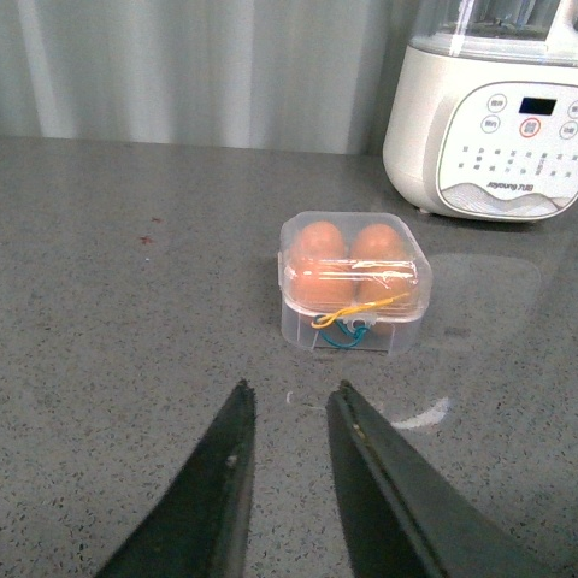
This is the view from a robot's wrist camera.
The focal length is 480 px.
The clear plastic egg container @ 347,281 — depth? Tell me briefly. Looks like 0.307 m.
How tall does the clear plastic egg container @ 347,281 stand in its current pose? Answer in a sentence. It's 0.065 m tall.
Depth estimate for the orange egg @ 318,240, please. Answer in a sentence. The depth is 0.346 m.
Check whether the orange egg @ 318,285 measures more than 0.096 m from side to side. nope
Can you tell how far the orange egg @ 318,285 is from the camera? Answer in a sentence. I'd estimate 0.310 m.
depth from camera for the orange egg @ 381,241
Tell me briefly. 0.344 m from the camera.
